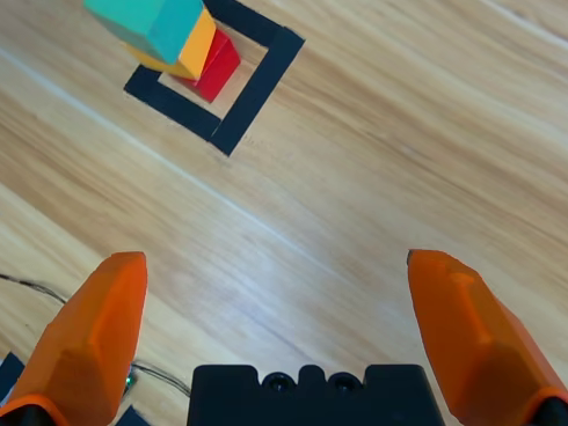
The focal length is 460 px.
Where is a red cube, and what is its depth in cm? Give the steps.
Position in the image: (221, 60)
Edges: (193, 91), (232, 44)
Apparent span = √((232 − 193)² + (91 − 44)²) = 61 px
True span ≈ 4.2 cm
Depth = focal length × true span ÷ apparent span = 460 × 4.2 ÷ 61 = 31.7 cm
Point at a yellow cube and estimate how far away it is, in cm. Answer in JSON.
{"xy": [188, 66], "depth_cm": 28.3}
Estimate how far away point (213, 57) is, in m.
0.301
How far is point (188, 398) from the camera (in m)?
0.342
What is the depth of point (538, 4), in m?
0.308
